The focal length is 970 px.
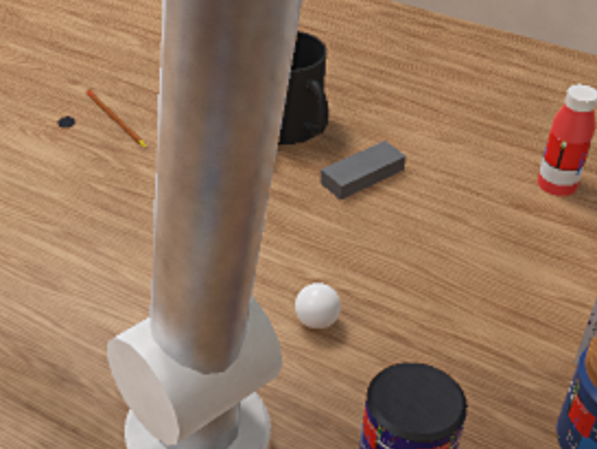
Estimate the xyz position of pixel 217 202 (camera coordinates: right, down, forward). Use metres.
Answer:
(-0.047, -0.013, 0.556)

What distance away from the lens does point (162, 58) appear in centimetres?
51.2

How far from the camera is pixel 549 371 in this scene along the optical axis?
896mm

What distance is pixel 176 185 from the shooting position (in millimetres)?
555

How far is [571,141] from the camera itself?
40.78 inches

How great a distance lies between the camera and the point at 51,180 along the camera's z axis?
1.072m

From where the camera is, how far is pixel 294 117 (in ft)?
3.649

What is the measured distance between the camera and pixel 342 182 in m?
1.056

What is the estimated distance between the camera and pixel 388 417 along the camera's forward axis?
71.1 cm

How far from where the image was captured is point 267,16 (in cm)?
46.7
